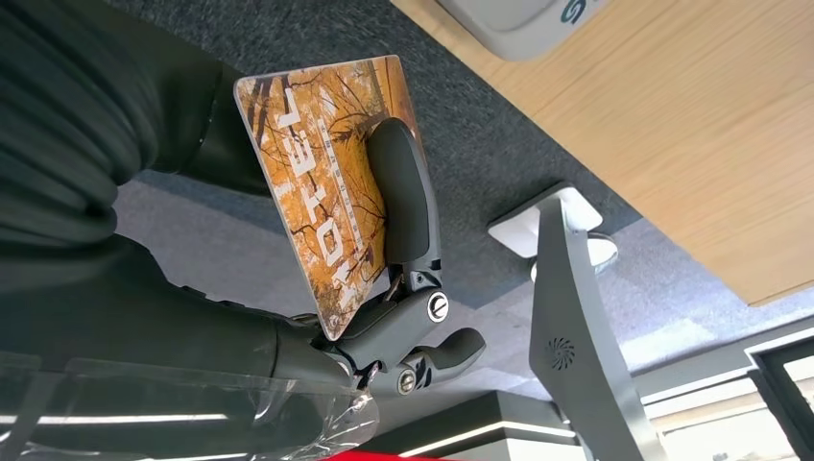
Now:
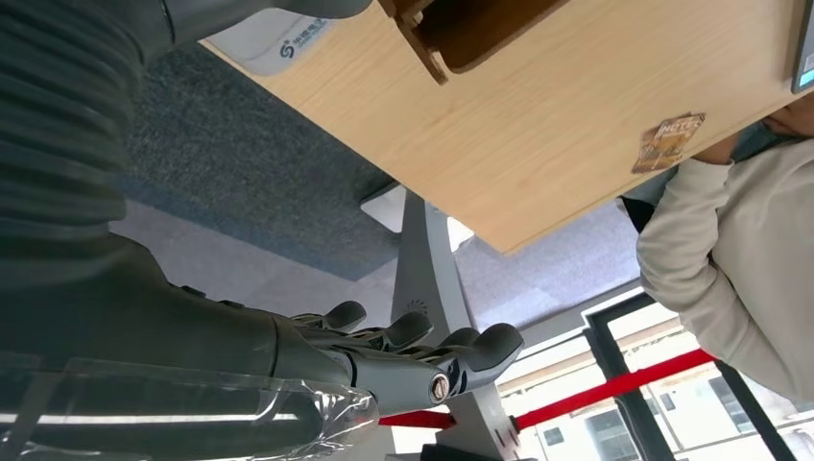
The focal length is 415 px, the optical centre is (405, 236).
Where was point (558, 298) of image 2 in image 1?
[713, 331]
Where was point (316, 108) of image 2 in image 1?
[559, 112]
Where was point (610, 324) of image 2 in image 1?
[787, 365]
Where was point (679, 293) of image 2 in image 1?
out of view
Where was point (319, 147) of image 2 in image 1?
[446, 169]
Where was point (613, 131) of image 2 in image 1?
out of view
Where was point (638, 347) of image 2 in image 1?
out of view
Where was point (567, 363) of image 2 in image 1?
[722, 406]
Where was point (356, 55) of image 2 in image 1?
[650, 17]
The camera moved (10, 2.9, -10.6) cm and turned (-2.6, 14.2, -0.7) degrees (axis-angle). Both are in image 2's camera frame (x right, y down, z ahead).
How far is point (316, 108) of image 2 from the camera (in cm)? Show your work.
Same point in image 1: (559, 112)
Lens distortion: small
Without the rotation = (559, 112) rotated by (2.6, -14.2, 0.7) degrees = (453, 100)
Shift in x = 453 - 316 = 137 px
Pixels from centre = 453 - 405 = 48 px
Depth = (focal length * move right - pixels from centre * move ahead) / shift = (415 * 10 - 48 * (-10.6)) / 137 = (4150 - (-508.8)) / 137 = 4658.8 / 137 = 34.0 cm
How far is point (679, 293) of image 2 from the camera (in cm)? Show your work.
Same point in image 1: out of view, so can't triangulate
Depth by eye ~ 85.5 cm
